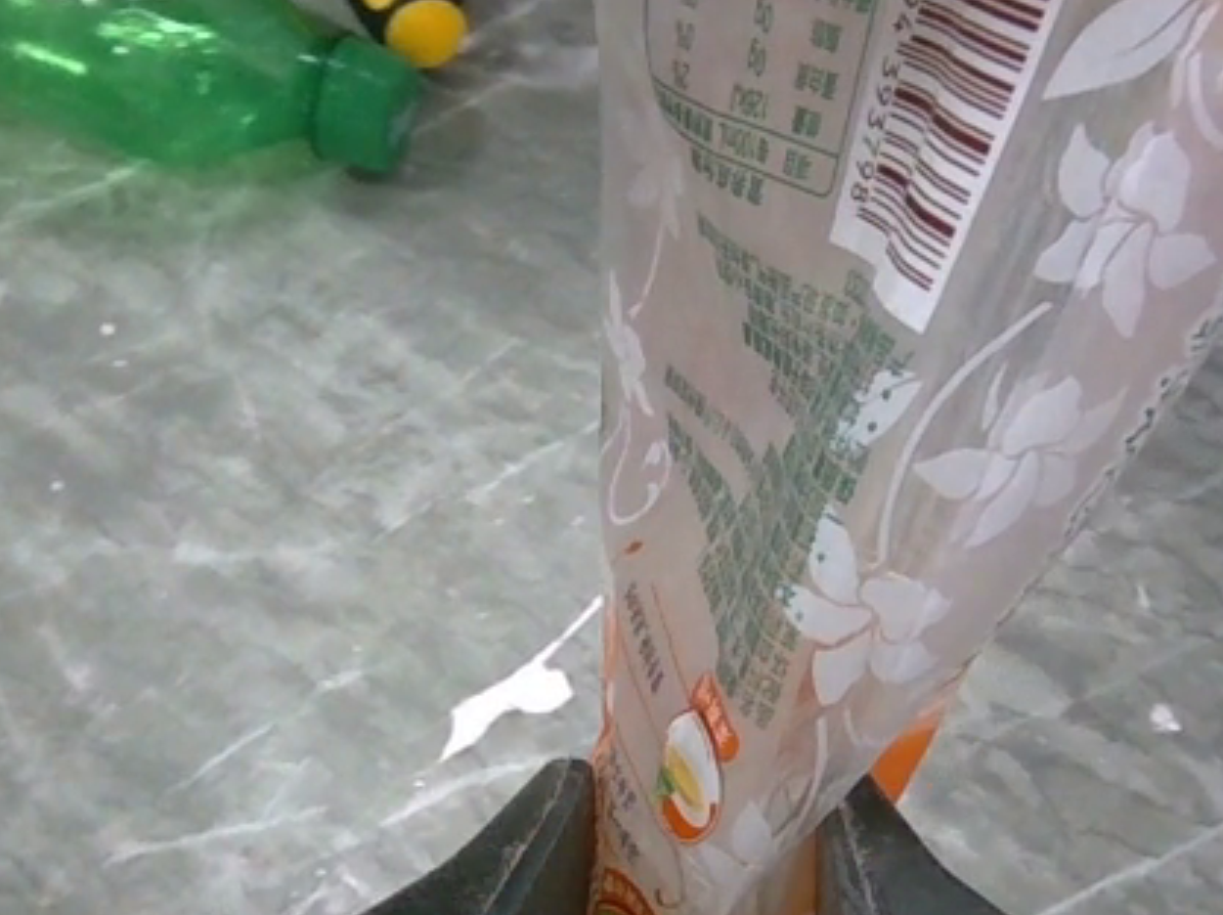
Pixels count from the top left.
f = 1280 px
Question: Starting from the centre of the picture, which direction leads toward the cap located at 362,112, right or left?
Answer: left

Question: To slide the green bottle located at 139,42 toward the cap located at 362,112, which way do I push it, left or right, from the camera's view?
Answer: right

